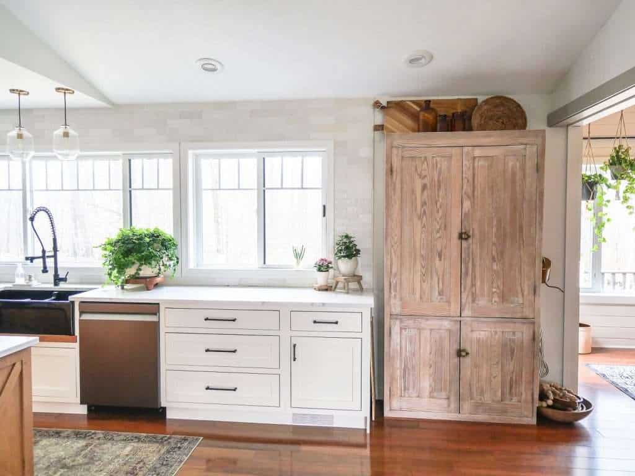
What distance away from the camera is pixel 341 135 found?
3.40 m

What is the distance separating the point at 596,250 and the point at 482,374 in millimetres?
3007

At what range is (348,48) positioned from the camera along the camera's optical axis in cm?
282

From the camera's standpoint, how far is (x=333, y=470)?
2.40 metres

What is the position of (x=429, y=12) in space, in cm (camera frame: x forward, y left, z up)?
(247, -65, 131)

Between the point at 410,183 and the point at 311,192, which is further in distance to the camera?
the point at 311,192

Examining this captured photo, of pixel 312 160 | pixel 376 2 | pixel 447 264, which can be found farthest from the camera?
pixel 312 160

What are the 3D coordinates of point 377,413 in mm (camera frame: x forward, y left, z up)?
(3105, -436, -1282)

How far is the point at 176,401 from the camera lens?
2994mm

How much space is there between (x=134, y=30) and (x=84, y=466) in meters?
2.64

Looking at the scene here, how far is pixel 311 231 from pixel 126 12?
198 centimetres

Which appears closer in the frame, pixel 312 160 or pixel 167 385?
pixel 167 385

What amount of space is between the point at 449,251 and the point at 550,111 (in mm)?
1393

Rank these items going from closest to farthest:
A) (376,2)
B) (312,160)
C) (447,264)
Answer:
(376,2), (447,264), (312,160)

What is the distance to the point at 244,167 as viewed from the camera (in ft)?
12.0

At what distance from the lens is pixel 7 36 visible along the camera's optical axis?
253 cm

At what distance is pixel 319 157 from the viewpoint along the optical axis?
11.6ft

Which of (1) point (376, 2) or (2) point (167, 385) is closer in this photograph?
(1) point (376, 2)

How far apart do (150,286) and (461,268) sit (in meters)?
2.33

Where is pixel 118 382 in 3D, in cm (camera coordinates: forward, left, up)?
(301, 141, -102)

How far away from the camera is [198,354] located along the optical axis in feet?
9.74

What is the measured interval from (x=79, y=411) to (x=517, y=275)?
326 cm

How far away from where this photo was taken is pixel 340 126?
11.1ft
